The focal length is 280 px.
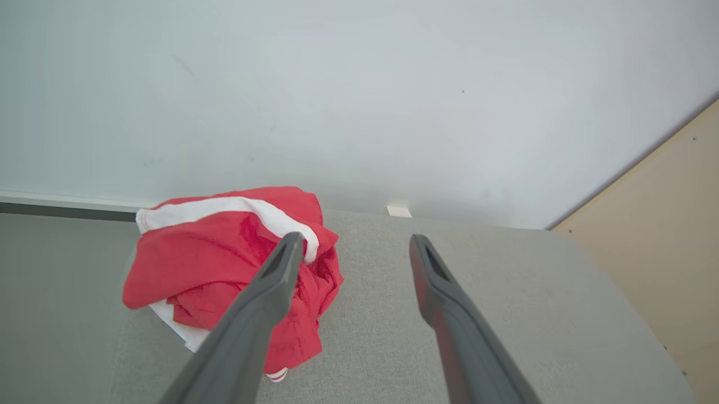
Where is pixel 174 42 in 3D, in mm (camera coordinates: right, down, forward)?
(-242, -238, 353)

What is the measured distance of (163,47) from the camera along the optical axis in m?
0.35

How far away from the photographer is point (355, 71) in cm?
41.5

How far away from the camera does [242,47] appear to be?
371 mm

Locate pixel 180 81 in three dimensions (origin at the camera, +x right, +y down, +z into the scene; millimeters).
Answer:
(-255, -204, 388)

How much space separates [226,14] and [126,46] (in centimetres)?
14.2

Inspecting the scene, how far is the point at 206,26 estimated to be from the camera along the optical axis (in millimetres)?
346

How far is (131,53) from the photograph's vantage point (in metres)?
0.35

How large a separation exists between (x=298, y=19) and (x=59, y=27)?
304 mm

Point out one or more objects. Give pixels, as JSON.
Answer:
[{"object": "tan panel", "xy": [674, 224]}]

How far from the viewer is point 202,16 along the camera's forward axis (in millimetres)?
337

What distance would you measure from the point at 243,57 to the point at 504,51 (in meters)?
0.39

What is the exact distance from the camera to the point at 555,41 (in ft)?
1.35

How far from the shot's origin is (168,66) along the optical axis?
0.37 meters
